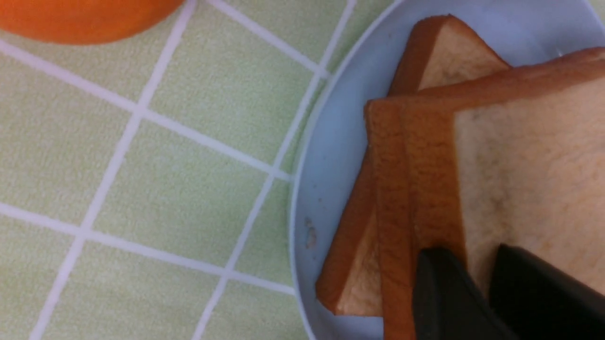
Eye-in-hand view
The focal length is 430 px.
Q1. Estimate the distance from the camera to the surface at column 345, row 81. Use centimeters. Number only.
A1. 14.9

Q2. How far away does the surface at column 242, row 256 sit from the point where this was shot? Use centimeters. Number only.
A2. 15.4

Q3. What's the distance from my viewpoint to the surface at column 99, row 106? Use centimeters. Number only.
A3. 12.4

